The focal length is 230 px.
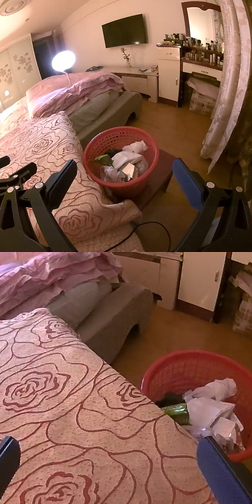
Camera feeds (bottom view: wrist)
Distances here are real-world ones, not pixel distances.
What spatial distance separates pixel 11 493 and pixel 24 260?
90.5 centimetres

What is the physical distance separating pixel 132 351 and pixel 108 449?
3.494 feet

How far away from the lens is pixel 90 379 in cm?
26.1

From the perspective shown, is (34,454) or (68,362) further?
(68,362)

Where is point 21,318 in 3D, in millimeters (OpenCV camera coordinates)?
(-182, -106, 363)

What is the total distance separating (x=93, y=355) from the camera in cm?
29.5

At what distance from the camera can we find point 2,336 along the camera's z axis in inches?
12.62

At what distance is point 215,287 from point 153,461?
4.759 ft

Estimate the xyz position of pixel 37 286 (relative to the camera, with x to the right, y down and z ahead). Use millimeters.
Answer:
(-304, -325, 716)

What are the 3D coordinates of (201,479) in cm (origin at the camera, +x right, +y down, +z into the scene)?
(6.8, 8.8, 18.0)

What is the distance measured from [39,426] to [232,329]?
157.4cm

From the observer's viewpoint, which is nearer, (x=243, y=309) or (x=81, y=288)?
(x=81, y=288)

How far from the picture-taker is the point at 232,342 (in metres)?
1.367

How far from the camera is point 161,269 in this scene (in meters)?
1.456

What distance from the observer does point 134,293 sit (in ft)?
3.665

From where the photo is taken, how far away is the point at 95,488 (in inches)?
6.76

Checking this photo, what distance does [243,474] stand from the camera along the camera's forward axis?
0.253ft

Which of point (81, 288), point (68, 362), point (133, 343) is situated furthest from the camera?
point (133, 343)

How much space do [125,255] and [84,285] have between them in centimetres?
84.6

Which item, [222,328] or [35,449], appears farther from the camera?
[222,328]

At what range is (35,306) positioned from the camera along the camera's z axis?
2.400ft

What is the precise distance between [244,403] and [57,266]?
763 millimetres

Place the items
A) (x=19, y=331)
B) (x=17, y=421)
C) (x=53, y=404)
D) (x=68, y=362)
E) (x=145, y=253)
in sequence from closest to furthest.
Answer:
(x=17, y=421) → (x=53, y=404) → (x=68, y=362) → (x=19, y=331) → (x=145, y=253)
